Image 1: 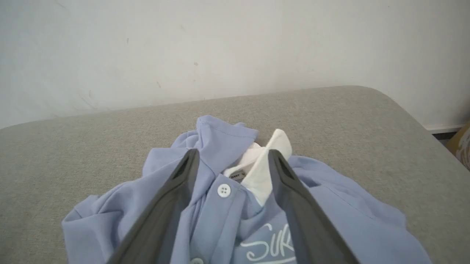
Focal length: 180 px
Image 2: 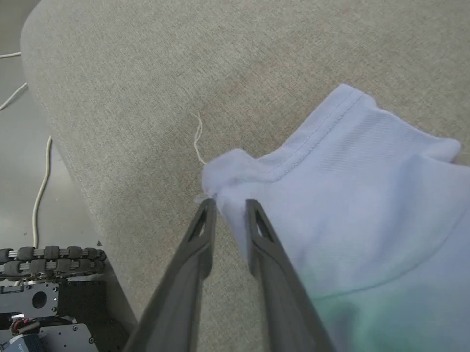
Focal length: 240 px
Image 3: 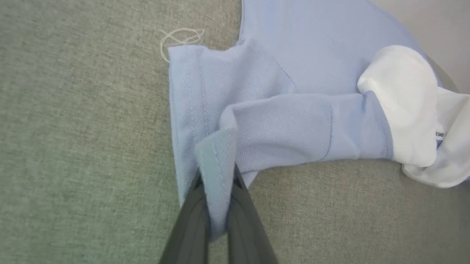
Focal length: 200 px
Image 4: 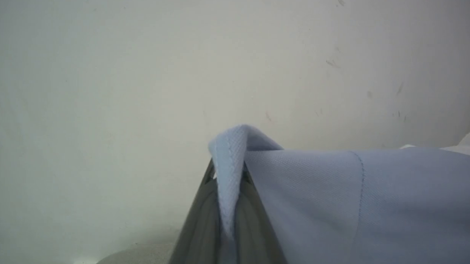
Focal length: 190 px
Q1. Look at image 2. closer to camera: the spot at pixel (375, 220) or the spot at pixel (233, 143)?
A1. the spot at pixel (375, 220)

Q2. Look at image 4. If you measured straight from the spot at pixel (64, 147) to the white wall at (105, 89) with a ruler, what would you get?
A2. 179 millimeters

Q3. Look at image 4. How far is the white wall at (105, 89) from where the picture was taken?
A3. 339 millimeters

